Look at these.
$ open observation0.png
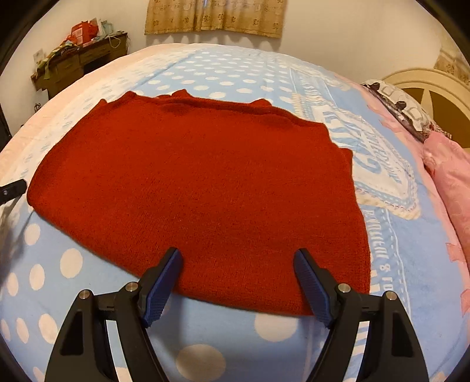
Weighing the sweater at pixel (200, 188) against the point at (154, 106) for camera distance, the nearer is the sweater at pixel (200, 188).
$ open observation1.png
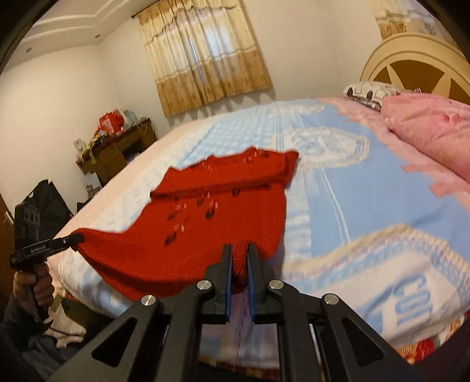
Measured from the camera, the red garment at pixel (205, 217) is 34cm away.
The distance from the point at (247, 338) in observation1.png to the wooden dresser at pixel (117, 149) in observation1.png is 232cm.
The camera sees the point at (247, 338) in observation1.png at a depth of 13cm.
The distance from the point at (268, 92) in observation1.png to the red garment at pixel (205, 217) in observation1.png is 219cm.
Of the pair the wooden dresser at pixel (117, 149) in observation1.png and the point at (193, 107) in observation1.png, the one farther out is the point at (193, 107) in observation1.png.
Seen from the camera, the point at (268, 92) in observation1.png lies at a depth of 204cm.
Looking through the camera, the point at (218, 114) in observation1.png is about 233cm away.
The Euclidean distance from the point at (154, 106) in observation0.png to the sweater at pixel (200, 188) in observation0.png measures 19cm.
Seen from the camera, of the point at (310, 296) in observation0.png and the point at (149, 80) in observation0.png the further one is the point at (149, 80) in observation0.png.
